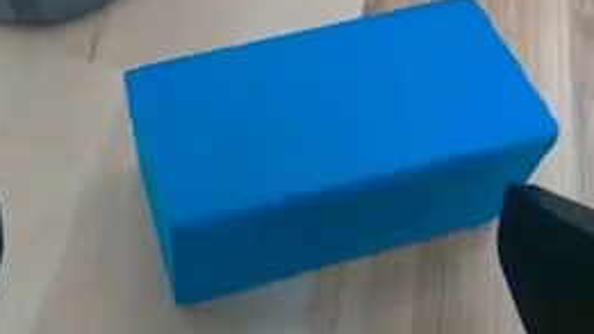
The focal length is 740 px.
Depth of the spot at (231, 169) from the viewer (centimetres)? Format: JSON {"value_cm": 10.6}
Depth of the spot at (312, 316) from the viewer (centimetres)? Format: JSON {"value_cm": 12.7}
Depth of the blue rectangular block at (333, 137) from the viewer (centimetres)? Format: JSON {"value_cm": 11.0}
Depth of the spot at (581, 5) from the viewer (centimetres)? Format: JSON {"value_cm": 16.9}
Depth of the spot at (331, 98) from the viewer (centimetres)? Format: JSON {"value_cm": 11.3}
